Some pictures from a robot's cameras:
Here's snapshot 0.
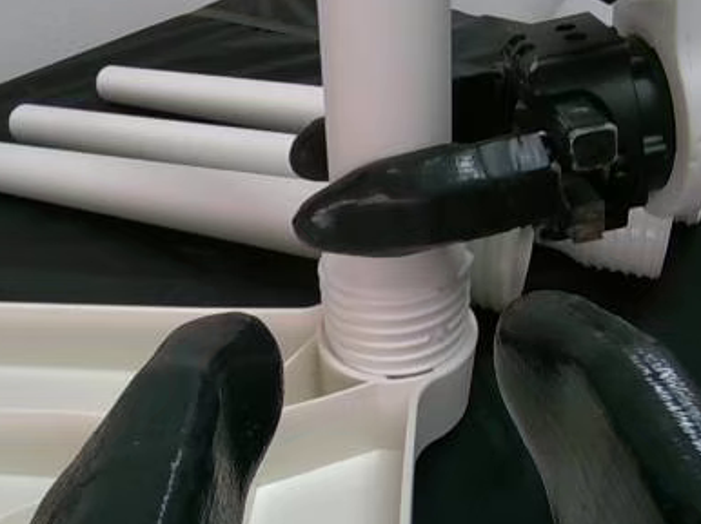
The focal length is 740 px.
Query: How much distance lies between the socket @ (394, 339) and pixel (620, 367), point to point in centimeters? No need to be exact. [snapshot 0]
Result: 15cm
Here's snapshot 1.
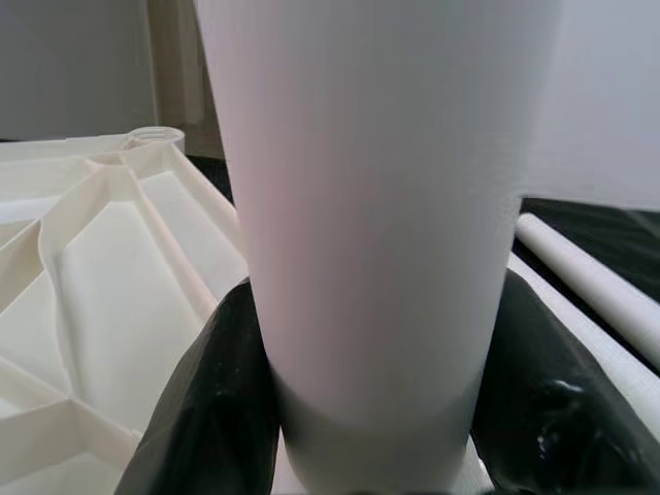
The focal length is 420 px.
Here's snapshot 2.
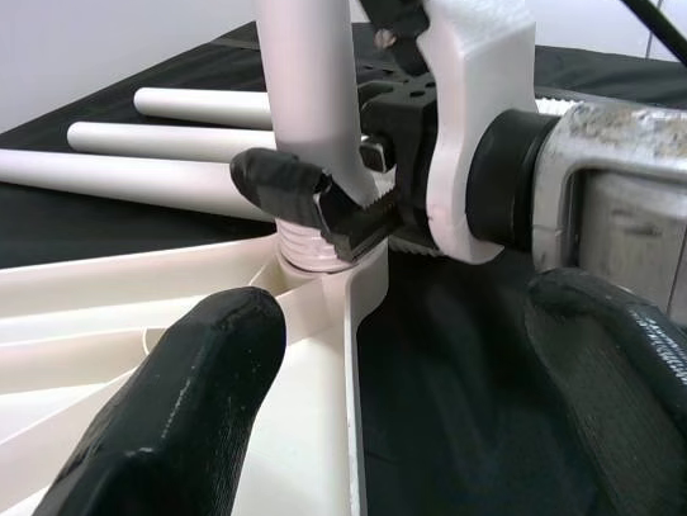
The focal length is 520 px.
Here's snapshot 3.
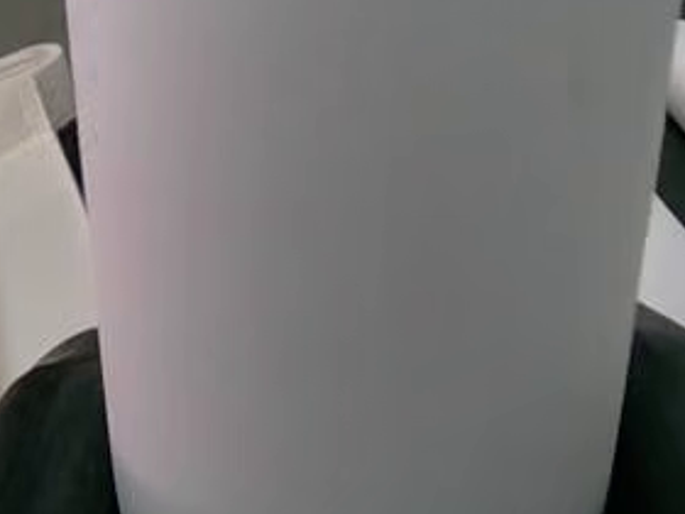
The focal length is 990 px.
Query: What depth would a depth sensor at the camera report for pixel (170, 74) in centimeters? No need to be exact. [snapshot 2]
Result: 58cm
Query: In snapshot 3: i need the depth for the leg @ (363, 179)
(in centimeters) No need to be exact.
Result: 6cm
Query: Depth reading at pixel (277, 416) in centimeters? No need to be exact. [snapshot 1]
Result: 7cm
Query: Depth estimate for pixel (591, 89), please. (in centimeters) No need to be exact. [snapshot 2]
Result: 41cm
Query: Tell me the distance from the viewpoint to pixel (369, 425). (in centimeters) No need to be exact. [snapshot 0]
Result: 23cm
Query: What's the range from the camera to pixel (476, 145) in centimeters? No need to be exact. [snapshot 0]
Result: 19cm
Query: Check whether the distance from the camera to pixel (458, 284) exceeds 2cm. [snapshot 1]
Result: yes
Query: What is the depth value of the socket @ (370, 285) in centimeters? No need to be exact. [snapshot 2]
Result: 24cm
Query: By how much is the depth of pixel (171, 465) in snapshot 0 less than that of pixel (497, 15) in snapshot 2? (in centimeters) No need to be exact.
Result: 9cm
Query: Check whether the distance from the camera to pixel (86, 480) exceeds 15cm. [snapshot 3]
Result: no
